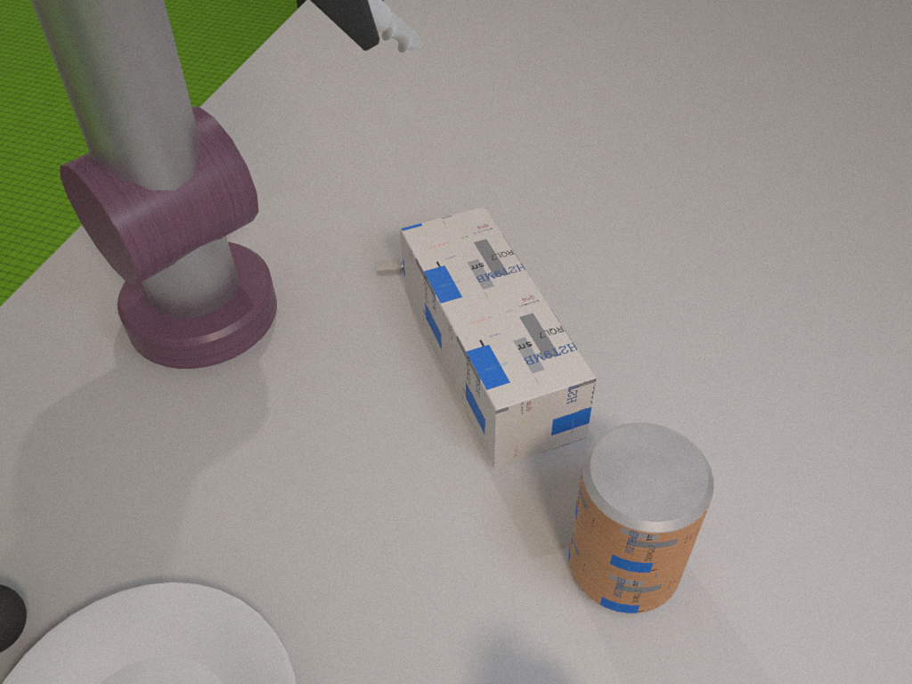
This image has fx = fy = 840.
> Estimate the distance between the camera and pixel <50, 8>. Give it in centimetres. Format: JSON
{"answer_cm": 48.0}
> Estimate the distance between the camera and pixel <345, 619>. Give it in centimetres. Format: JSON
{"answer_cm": 53.8}
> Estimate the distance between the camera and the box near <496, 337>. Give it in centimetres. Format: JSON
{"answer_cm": 60.2}
